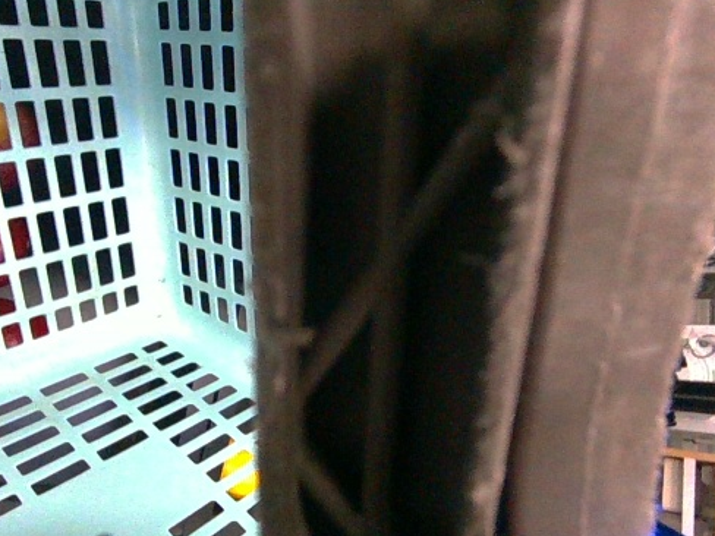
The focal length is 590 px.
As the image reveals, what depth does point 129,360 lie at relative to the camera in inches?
12.72

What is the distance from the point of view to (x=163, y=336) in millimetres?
330

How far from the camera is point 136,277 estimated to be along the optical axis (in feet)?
1.06

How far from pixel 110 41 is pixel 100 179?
6.5cm

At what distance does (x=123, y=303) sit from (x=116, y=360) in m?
0.03

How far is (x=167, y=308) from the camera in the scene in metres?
0.33

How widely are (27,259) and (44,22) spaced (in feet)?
0.35

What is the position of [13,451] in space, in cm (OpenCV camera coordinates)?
(-15.1, 8.1, 25.2)

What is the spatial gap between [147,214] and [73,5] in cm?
10.3

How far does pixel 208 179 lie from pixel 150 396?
11.5cm

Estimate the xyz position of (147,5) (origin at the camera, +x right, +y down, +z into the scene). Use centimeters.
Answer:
(-9.7, -12.1, 27.5)

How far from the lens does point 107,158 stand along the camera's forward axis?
0.29 m

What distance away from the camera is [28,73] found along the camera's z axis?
257 mm

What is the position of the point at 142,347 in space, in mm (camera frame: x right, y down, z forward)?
(-121, 45, 328)

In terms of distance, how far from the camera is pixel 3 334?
0.920 feet

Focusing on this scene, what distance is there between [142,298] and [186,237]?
0.145 feet

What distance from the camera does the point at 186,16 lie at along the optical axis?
0.894 ft

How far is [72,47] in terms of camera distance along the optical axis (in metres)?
0.27
